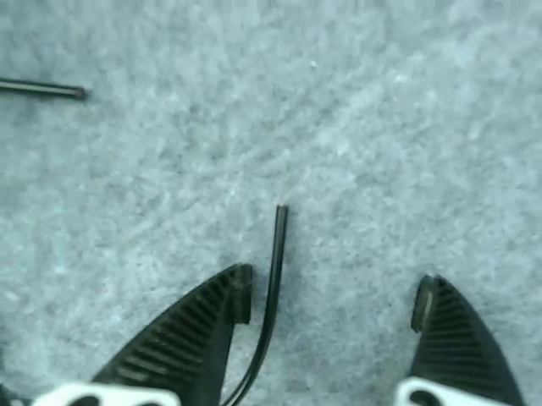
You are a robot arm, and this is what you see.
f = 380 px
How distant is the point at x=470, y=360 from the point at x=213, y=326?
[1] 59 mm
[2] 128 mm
[1] 59 mm
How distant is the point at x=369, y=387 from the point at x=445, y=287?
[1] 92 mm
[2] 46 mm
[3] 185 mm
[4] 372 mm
[2] 46 mm
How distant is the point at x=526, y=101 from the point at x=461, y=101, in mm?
16 mm
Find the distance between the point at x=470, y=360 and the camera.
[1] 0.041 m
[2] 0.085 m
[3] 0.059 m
[2] 0.085 m
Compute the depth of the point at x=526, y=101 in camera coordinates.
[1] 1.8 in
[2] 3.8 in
[2] 3.8 in
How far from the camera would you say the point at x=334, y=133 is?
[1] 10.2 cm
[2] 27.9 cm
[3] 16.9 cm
[1] 10.2 cm
